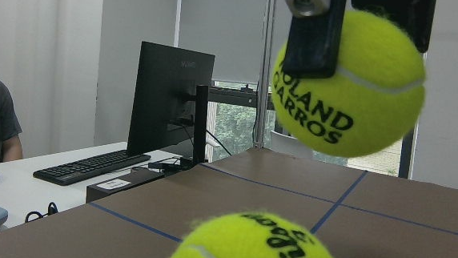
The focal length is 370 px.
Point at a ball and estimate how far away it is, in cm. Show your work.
Pixel: (353, 113)
Edges: (282, 124), (417, 52)
Size in the image = sqrt((417 - 282)^2 + (124 - 52)^2) = 153 px
True size: about 6.5 cm
Distance from the camera = focal length * true size / size in the image = 370 * 6.5 / 153 = 15.7 cm
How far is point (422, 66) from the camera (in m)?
0.159
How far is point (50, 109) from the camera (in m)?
2.512
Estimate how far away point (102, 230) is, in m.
0.634
